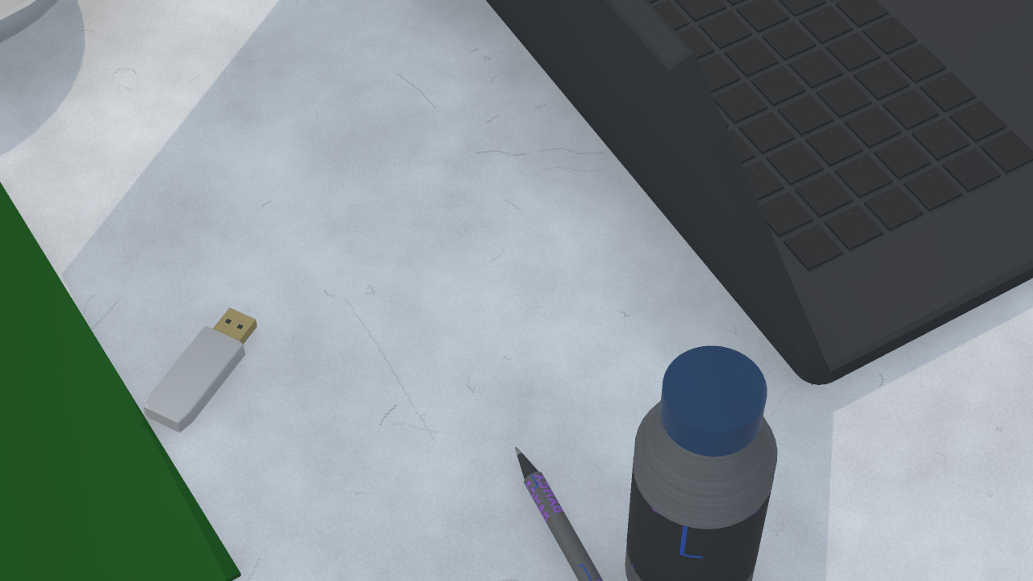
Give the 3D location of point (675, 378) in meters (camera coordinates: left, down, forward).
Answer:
(-0.046, 0.025, 0.485)

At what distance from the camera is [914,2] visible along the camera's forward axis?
2.349ft

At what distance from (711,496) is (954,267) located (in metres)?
0.186

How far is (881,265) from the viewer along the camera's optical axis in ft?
2.066

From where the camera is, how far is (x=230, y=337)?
618mm

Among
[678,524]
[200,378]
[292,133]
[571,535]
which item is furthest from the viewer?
[292,133]

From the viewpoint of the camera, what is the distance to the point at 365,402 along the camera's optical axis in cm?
61.0

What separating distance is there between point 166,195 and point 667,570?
26.6cm

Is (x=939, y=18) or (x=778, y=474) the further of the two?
(x=939, y=18)

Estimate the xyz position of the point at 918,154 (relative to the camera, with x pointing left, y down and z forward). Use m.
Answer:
(-0.158, -0.054, 0.662)

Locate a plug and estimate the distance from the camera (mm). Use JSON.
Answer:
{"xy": [199, 371], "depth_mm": 609}

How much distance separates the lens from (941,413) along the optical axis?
1.981 feet

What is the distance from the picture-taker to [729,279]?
618 mm

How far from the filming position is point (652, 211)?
663 mm

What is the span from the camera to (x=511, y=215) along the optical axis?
2.174 ft

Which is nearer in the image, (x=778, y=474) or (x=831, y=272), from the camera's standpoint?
(x=778, y=474)

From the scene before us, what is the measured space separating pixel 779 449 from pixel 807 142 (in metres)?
0.138

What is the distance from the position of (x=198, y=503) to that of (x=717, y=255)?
7.96 inches
